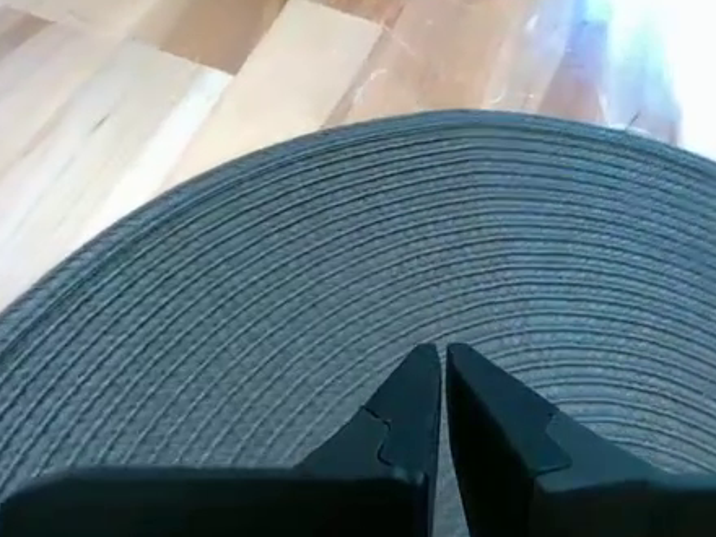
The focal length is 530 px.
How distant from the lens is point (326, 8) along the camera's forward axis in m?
0.205

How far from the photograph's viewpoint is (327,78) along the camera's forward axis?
0.189 metres

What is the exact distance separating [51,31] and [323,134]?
0.101 meters

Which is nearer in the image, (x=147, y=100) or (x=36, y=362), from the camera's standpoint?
(x=36, y=362)

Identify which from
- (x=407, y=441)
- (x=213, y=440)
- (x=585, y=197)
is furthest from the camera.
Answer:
(x=585, y=197)

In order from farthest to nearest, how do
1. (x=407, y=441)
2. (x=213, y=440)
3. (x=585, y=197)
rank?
(x=585, y=197) > (x=213, y=440) > (x=407, y=441)

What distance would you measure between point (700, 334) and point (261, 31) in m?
0.181

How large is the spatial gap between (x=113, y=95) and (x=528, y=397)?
0.536ft

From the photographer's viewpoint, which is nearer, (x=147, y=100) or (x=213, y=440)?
(x=213, y=440)

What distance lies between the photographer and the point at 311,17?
203 millimetres

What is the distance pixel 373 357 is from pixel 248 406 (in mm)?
35

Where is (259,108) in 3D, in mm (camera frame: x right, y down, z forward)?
(-33, -53, 180)

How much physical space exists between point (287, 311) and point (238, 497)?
0.373ft

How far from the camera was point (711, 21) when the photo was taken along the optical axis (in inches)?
8.83

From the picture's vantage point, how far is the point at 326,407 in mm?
136

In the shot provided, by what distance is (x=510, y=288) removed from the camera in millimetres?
154

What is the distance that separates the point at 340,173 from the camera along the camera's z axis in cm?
16.7

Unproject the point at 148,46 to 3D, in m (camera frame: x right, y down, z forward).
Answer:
(-0.072, -0.077, 0.188)

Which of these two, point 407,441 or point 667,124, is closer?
point 407,441

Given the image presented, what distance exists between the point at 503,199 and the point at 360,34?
3.41 inches

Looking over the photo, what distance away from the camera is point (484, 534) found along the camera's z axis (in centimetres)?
7.5

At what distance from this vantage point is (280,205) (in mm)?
160

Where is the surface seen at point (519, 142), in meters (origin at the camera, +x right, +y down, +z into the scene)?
(0.056, -0.044, 0.180)
